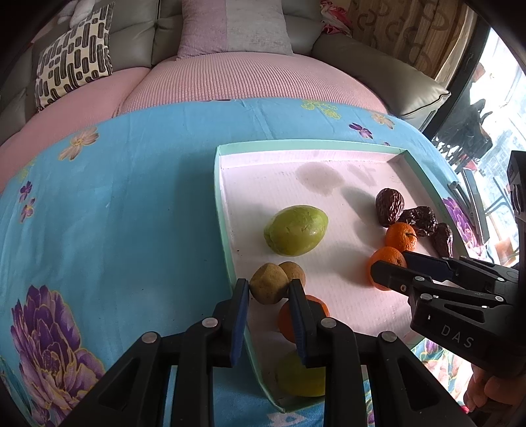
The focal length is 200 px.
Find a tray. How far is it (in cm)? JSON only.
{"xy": [260, 178], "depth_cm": 20.5}
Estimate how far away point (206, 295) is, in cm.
14.4
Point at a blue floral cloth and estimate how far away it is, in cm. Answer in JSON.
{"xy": [112, 252], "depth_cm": 14.4}
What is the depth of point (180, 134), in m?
0.227
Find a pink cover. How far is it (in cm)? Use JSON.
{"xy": [230, 74], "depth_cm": 34.9}
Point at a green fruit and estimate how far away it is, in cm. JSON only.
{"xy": [296, 229], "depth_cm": 14.0}
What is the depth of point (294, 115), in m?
0.284
